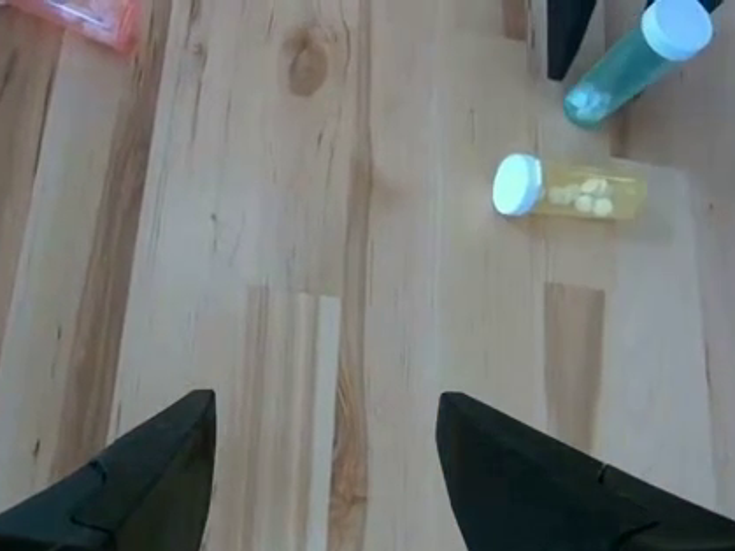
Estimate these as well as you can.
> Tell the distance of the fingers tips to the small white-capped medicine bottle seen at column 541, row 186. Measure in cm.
18.1 centimeters
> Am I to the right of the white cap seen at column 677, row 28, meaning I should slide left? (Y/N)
N
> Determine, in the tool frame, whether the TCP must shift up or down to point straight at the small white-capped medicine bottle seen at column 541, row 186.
up
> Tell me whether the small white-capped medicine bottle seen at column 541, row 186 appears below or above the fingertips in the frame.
above
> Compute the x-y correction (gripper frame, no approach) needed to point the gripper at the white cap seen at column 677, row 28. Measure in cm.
right by 14.4 centimeters, up by 8.8 centimeters
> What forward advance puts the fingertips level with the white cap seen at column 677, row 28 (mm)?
152 millimeters
